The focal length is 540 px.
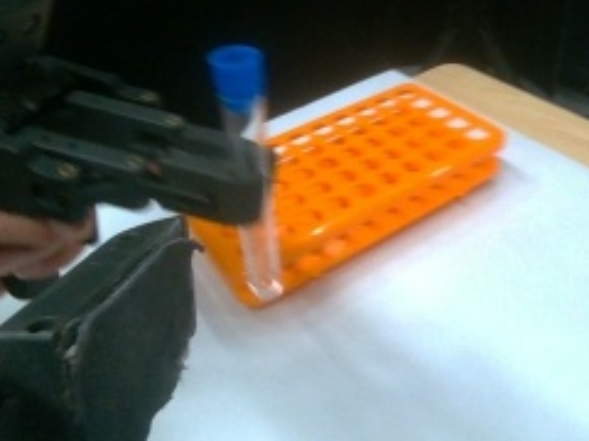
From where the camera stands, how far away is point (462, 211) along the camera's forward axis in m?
0.411

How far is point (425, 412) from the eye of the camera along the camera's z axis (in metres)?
0.292

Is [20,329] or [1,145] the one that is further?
[1,145]

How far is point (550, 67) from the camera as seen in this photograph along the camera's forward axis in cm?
144.5

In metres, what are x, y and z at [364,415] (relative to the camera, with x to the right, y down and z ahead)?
(0.040, 0.110, 0.298)

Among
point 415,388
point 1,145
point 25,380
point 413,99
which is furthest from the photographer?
point 413,99

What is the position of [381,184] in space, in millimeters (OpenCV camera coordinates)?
(62, -25, 374)

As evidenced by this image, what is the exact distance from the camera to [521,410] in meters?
0.282

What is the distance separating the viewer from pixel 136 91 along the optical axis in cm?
24.3

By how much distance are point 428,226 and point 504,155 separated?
117 mm

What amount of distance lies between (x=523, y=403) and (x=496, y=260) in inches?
4.39

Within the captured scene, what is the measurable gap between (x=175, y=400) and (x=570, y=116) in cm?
46.0

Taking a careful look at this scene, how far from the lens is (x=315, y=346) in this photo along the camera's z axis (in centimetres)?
33.9

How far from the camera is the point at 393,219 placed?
38.9cm

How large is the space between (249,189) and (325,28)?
1.114 meters

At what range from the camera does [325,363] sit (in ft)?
1.074

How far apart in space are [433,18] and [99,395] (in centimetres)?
168.1

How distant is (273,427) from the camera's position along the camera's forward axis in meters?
0.303

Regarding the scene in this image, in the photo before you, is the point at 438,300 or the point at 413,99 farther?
the point at 413,99

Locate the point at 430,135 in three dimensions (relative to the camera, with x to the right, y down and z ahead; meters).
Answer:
(0.110, -0.069, 0.421)

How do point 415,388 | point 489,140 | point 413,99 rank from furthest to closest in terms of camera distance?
1. point 413,99
2. point 489,140
3. point 415,388

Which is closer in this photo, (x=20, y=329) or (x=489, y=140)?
(x=20, y=329)

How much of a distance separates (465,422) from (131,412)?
251mm
